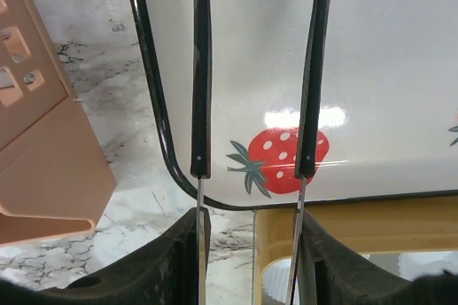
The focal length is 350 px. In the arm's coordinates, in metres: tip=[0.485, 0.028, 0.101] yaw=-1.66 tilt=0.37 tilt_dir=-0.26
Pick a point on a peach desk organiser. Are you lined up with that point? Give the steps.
Peach desk organiser: at (47, 183)
Where the gripper would land: (248, 140)
Gap right in the image: about -0.093 m
Gap up in the image: about 0.009 m, ignoring height (the point only appears below the landing spot because of the viewpoint)
Image right, in the arm's axes = (cos(yaw), sin(yaw)) = (cos(-1.66), sin(-1.66)) = (-0.089, -0.996)
Image up, in the arm's axes = (-sin(yaw), cos(yaw)) = (0.996, -0.089)
Move = gap right * image right + gap up * image up = -0.093 * (-0.089, -0.996) + 0.009 * (0.996, -0.089) = (0.017, 0.092) m
Target = tip + move = (0.485, 0.028) + (0.017, 0.092) = (0.502, 0.120) m
Length of the move = sqrt(0.017^2 + 0.092^2) = 0.094 m
Lined up (within 0.02 m)? 0.094 >= 0.02, so no
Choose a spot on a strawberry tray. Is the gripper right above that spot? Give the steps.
Strawberry tray: at (433, 109)
Where the gripper would land: (248, 140)
Gap right in the image: about 0.115 m
Gap up in the image: about 0.016 m
Image right, in the arm's axes = (cos(yaw), sin(yaw)) = (cos(-1.66), sin(-1.66)) = (-0.089, -0.996)
Image up, in the arm's axes = (-sin(yaw), cos(yaw)) = (0.996, -0.089)
Move = gap right * image right + gap up * image up = 0.115 * (-0.089, -0.996) + 0.016 * (0.996, -0.089) = (0.006, -0.116) m
Target = tip + move = (0.485, 0.028) + (0.006, -0.116) = (0.491, -0.088) m
Length of the move = sqrt(0.006^2 + (-0.116)^2) = 0.116 m
Lined up (within 0.02 m)? 0.116 >= 0.02, so no
